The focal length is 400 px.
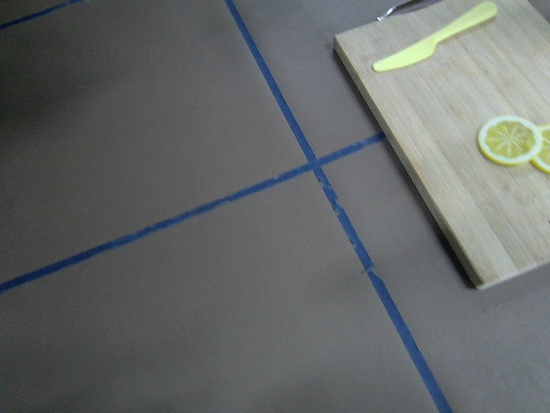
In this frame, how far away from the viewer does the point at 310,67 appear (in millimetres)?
492

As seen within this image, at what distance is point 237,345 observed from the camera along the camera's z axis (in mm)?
363

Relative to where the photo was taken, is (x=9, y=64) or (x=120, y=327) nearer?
(x=120, y=327)

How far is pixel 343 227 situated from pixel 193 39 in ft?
1.073

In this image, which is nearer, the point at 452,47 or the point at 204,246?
the point at 204,246

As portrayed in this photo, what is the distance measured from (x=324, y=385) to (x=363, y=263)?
4.52 inches

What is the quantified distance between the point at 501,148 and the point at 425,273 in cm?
15.0

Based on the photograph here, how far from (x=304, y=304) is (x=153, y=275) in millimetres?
153

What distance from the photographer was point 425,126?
16.67 inches

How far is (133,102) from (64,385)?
0.319 meters

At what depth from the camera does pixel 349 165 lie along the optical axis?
43.0 centimetres

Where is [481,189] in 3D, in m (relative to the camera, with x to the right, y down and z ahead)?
(0.201, -0.015, 0.388)

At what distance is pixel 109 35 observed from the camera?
54.7 cm

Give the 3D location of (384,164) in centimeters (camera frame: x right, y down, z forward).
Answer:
(11.6, -4.3, 42.7)

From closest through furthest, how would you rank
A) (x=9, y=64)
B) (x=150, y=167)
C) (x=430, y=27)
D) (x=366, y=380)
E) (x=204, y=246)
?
1. (x=366, y=380)
2. (x=204, y=246)
3. (x=150, y=167)
4. (x=430, y=27)
5. (x=9, y=64)

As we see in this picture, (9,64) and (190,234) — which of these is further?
(9,64)

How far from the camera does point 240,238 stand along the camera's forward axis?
1.333 feet

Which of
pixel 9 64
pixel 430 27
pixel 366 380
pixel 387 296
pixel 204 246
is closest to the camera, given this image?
pixel 366 380

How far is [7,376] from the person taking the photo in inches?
14.50

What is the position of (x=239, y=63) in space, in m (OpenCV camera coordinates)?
(-0.047, -0.180, 0.505)

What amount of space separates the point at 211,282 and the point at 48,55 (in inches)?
15.91

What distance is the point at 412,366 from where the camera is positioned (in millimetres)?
343

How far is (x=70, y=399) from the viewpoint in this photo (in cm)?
35.5
